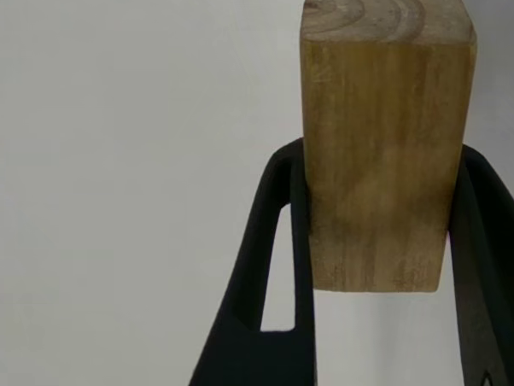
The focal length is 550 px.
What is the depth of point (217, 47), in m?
0.17
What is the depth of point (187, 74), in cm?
17.9
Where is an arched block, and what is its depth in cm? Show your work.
Position in the image: (388, 132)
Endpoints: (303, 137), (462, 137)
Size in the image = 462 - 303 = 159 px
Actual size ~ 2.9 cm
Distance = focal length * actual size / size in the image = 550 * 2.9 / 159 = 10.0 cm
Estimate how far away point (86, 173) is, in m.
0.21
